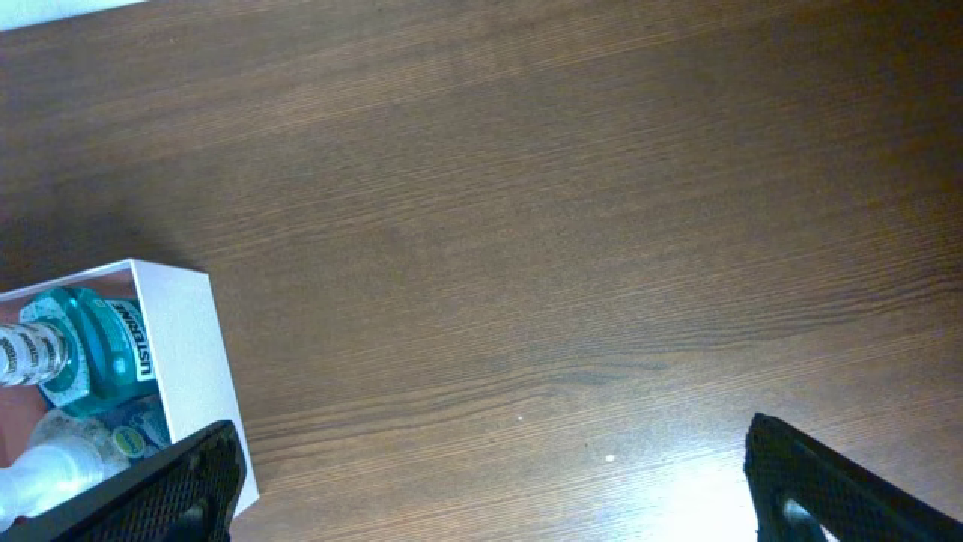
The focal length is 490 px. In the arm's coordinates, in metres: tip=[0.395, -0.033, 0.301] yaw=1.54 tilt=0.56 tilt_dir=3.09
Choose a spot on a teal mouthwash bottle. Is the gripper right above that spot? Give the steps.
Teal mouthwash bottle: pixel (75, 351)
Spot straight below the gripper: (474, 361)
Offset right in the image ≈ -0.228 m
Offset up in the image ≈ 0.011 m
Image right, in the arm's axes = (cos(yaw), sin(yaw)) = (cos(1.54), sin(1.54)) = (0.031, 1.000)
Image up, in the arm's axes = (-sin(yaw), cos(yaw)) = (-1.000, 0.031)
Move = offset right × image right + offset up × image up = -0.228 × (0.031, 1.000) + 0.011 × (-1.000, 0.031) = (-0.018, -0.228) m
New position = tip + move = (0.395, -0.033) + (-0.018, -0.228) = (0.377, -0.261) m
Length of the move = √((-0.018)² + (-0.228)²) = 0.229 m
Lined up (within 0.02 m)? 0.229 ≥ 0.02, so no
